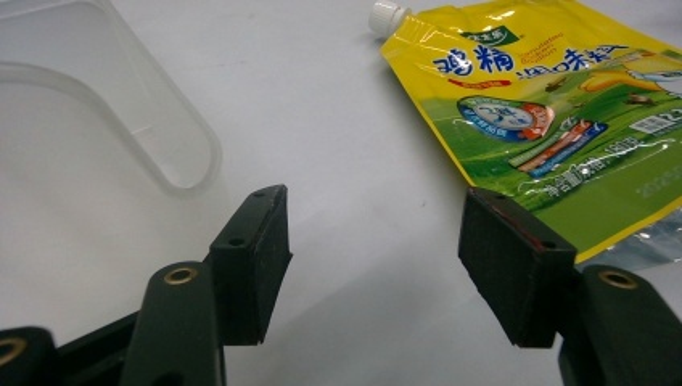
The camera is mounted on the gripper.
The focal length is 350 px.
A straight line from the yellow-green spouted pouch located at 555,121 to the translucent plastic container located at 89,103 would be 24.8 cm long.
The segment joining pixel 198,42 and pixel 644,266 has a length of 27.6 cm.
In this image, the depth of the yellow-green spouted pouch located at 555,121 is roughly 14.8 cm.
